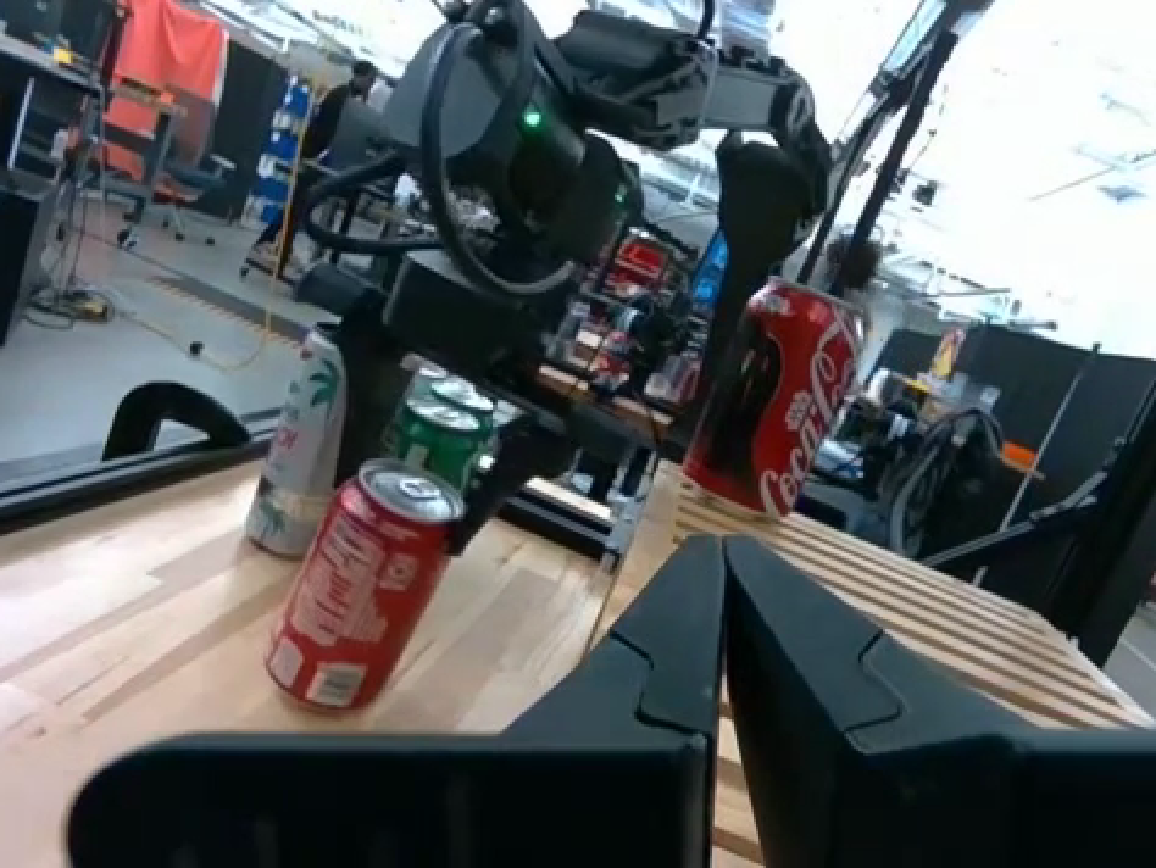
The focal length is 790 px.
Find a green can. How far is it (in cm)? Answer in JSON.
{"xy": [440, 440], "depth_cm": 55.1}
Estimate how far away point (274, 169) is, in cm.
551.3
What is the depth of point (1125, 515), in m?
0.730
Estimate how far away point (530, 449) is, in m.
0.386
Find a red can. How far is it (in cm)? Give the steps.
Position in the image: (374, 564)
Edges: (310, 702), (418, 470)
Span in pixels = √((418 - 310)² + (702 - 470)²) = 256 px
Physical span ≈ 13.1 cm
Depth = focal length × physical span / span in pixels = 790 × 13.1 / 256 = 40.4 cm
